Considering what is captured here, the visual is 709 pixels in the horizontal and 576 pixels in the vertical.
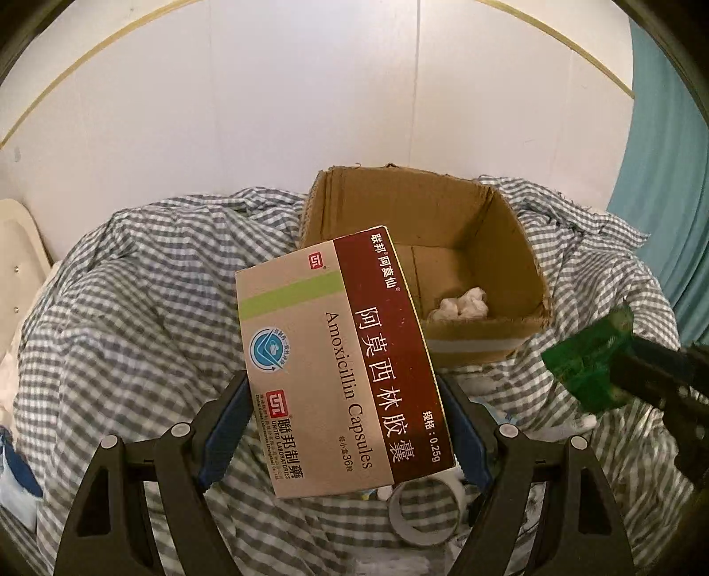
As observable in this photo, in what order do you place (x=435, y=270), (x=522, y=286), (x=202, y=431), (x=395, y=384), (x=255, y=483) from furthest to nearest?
(x=435, y=270) → (x=522, y=286) → (x=255, y=483) → (x=395, y=384) → (x=202, y=431)

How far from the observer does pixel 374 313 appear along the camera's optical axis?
0.103 m

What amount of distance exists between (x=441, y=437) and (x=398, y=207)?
34.2cm

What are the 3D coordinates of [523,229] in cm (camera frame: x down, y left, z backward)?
(-9.0, -21.8, -28.4)

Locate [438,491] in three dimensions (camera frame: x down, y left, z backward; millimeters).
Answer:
(210, -98, -235)

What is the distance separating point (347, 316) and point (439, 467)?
0.220 ft

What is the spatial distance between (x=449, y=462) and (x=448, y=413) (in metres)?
0.018

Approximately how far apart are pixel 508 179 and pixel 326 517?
2.036 ft

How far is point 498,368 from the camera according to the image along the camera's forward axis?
13.06 inches

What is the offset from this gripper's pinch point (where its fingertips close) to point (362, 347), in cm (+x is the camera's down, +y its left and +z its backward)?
(-1.8, -0.5, 3.1)

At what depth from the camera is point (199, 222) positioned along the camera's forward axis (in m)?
0.395

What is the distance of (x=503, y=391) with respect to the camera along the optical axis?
30.4 centimetres

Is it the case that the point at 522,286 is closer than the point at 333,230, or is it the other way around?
the point at 522,286

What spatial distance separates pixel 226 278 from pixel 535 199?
1.907 ft

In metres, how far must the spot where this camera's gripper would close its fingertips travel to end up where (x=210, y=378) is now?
0.234

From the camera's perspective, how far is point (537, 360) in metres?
0.315

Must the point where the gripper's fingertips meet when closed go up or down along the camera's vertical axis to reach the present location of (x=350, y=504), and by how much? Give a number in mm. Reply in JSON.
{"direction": "down", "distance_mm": 180}

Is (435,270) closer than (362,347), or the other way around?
(362,347)

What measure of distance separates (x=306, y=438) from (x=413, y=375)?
0.152 feet

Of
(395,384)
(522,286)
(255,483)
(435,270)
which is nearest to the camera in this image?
(395,384)

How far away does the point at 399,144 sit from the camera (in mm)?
455

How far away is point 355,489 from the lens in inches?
3.25

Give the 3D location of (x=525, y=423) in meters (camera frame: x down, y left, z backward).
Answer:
(0.159, -0.227, -0.272)

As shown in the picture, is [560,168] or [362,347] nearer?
[362,347]

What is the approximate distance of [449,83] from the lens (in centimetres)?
33.7

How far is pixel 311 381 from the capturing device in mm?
99

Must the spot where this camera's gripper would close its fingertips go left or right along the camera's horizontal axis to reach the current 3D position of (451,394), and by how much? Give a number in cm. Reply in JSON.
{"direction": "right", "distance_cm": 3.7}
